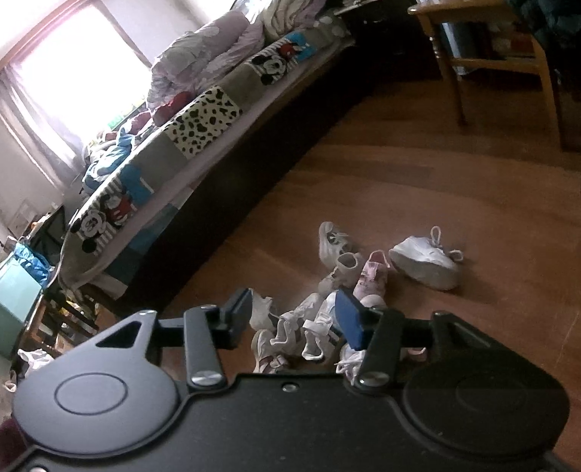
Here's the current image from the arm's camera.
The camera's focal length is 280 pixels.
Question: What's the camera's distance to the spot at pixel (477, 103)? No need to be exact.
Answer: 0.81 m.

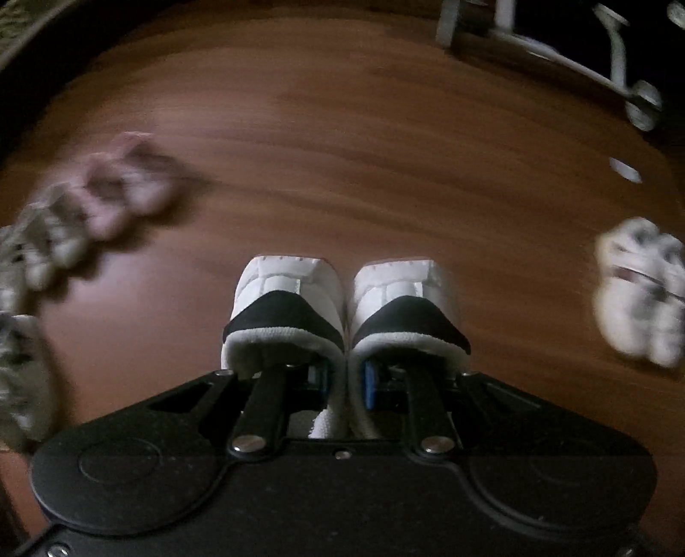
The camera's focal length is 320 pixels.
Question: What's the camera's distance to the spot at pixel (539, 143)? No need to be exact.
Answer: 0.40 m.

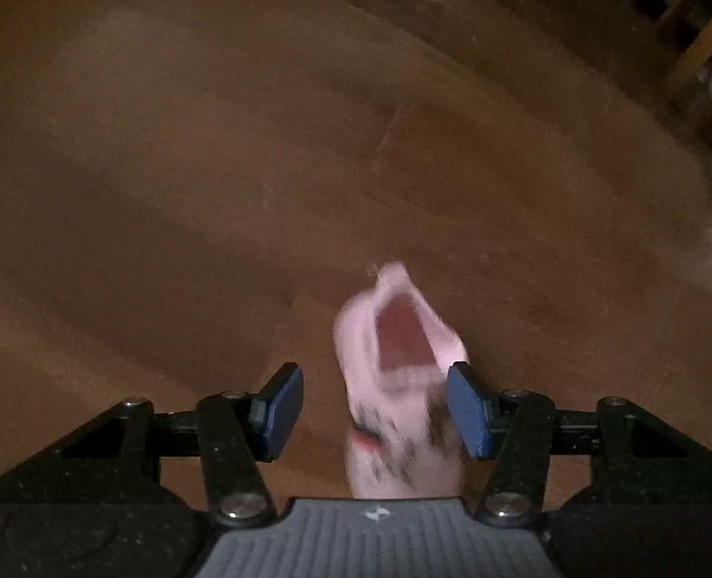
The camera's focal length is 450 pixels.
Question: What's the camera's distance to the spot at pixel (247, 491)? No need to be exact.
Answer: 0.07 m.

